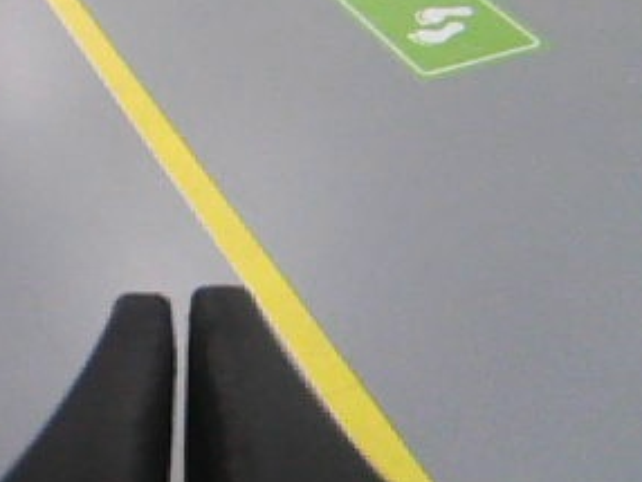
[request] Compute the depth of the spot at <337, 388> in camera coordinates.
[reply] 137.0 centimeters.
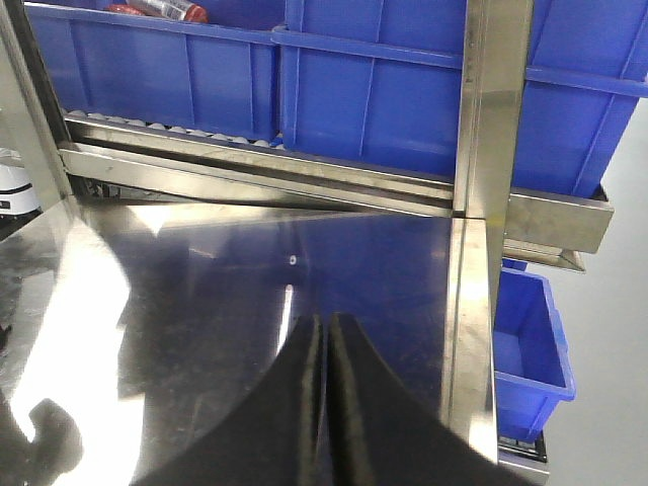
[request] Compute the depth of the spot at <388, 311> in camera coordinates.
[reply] 49.0 centimeters.
